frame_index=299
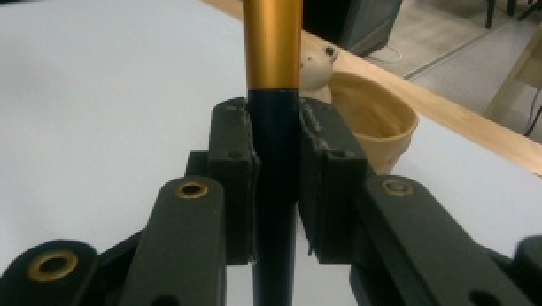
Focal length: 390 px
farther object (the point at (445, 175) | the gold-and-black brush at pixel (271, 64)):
the point at (445, 175)
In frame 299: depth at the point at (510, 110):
1941 mm
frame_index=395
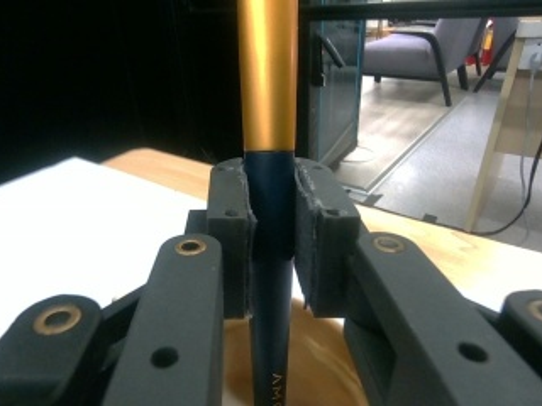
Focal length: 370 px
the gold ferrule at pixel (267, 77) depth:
79 mm
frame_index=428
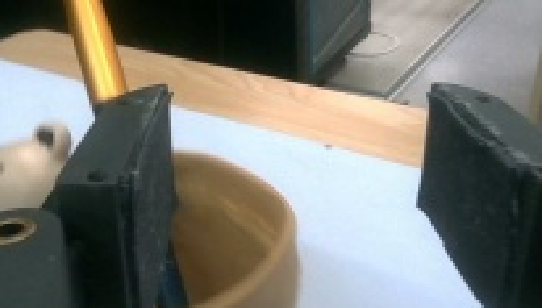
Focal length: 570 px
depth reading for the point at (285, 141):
336 mm
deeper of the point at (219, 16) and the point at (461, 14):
the point at (461, 14)
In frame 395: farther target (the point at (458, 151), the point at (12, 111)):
the point at (458, 151)
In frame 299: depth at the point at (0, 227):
215 mm
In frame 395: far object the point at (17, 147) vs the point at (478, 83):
the point at (478, 83)
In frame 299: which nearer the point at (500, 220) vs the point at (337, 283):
the point at (337, 283)
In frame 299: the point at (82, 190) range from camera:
247 mm
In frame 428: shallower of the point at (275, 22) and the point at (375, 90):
the point at (275, 22)
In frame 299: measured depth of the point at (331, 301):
221 mm
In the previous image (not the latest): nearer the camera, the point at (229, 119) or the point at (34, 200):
the point at (34, 200)
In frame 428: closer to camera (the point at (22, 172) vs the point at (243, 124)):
the point at (22, 172)
